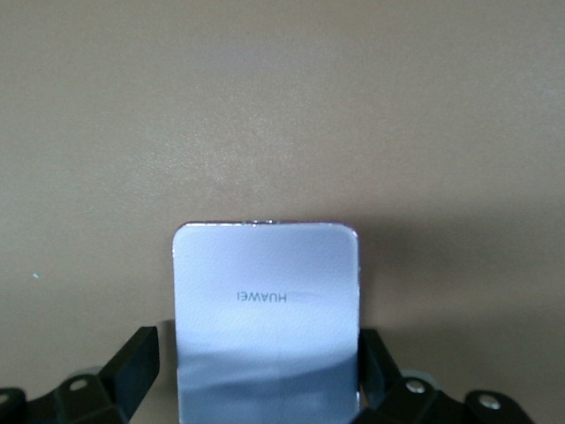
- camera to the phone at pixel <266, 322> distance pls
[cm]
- around 13.3 cm
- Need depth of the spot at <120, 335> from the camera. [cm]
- around 15.8 cm
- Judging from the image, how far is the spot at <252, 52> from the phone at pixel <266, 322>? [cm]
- around 11.5 cm
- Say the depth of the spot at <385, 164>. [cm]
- around 14.5 cm
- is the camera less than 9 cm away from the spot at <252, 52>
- no
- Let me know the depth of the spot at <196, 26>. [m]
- around 0.151 m
